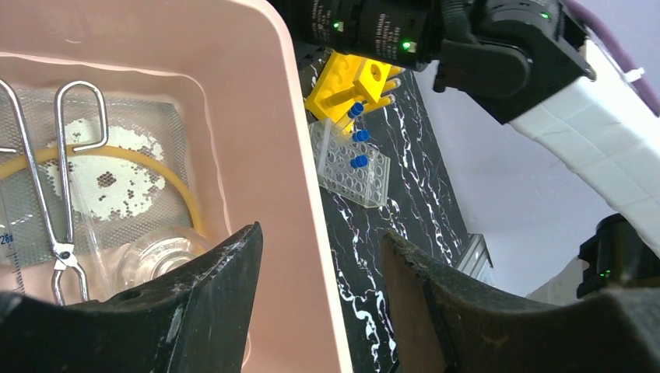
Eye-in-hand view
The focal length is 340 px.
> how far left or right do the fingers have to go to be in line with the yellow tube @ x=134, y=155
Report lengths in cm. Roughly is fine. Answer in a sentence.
The TCP must translate sideways to align with the yellow tube @ x=134, y=155, by 15 cm to the left.
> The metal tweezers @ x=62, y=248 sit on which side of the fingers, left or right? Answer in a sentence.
The side of the gripper that the metal tweezers @ x=62, y=248 is on is the left.
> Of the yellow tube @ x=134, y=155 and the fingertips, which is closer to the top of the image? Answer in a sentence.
The yellow tube @ x=134, y=155 is closer to the top edge than the fingertips.
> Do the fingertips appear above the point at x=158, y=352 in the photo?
Yes.
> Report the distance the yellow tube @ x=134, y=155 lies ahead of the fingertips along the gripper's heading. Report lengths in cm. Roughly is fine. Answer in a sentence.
The approach-axis offset between the TCP and the yellow tube @ x=134, y=155 is 11 cm.
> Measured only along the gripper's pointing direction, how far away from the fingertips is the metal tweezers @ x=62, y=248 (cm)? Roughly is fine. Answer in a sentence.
In the gripper's forward direction, the gap from the tips to the metal tweezers @ x=62, y=248 measures 3 cm.
